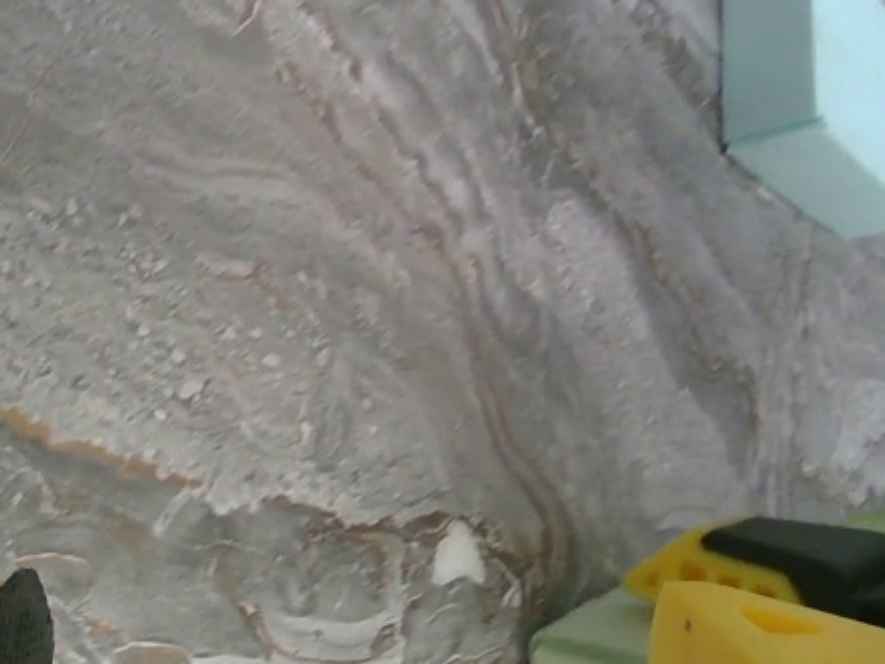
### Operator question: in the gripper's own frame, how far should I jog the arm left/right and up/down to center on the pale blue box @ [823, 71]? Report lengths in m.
Right by 0.204 meters, then up by 0.026 meters.

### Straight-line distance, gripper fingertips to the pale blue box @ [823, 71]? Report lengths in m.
Roughly 0.350 meters.

